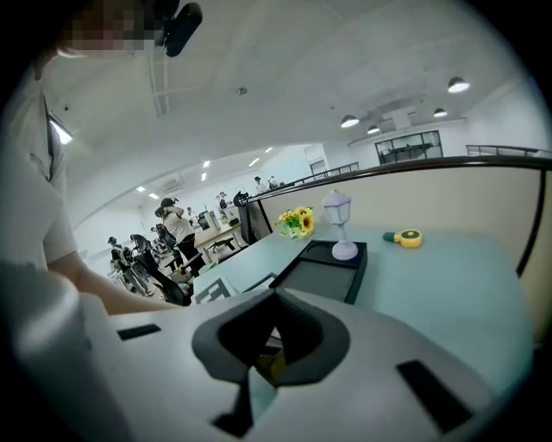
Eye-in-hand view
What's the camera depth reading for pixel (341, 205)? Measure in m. Approx. 0.284 metres.
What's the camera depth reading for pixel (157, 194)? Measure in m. Approx. 4.788 metres.
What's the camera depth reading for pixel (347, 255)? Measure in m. Approx. 0.333 metres.
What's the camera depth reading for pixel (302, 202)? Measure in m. Approx. 0.900 metres.
